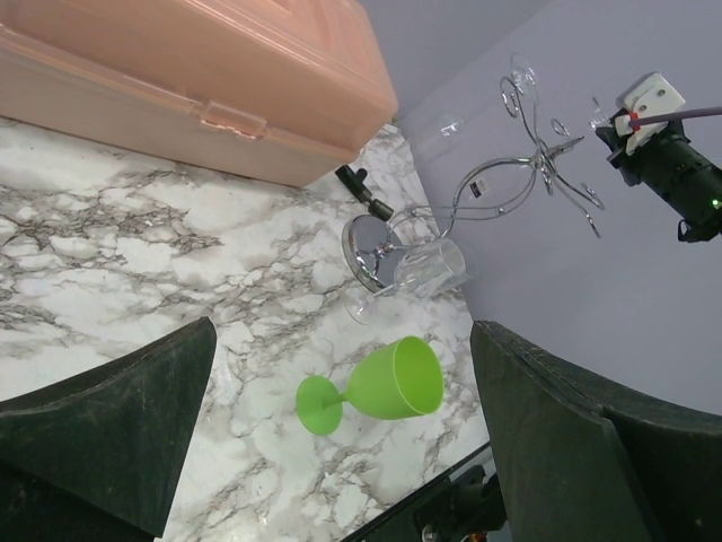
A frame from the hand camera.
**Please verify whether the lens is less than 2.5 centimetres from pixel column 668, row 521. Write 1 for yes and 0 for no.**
0

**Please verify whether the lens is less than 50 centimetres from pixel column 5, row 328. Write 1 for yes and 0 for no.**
1

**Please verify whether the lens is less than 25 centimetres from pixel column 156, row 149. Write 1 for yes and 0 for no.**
0

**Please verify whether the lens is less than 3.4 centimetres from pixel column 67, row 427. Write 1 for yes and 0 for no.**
0

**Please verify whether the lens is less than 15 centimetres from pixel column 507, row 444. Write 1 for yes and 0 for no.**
1

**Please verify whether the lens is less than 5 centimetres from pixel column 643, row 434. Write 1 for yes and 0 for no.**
0

